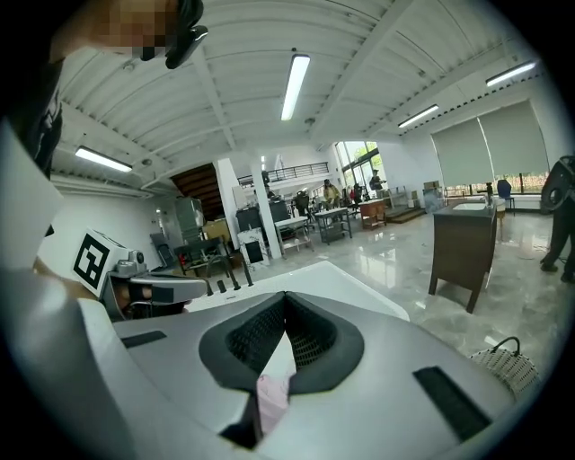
[request] Which is at less depth: the surface at (202, 216) or the surface at (286, 131)?
[reply] The surface at (286, 131)
[request] Which is at less depth: the surface at (169, 155) or the surface at (391, 275)?
[reply] The surface at (391, 275)
[request] Which is at less depth: the surface at (360, 277) or the surface at (354, 287)?
[reply] The surface at (354, 287)
[request] Estimate the camera's range to the surface at (282, 216).
[reply] ~330 cm
[request] Compute the norm of the vector from the surface at (202, 216) to the surface at (360, 277).
[reply] ~391 cm
[request] Give the 3D distance separating the surface at (282, 216) and the surface at (169, 155).
[reply] ~311 cm
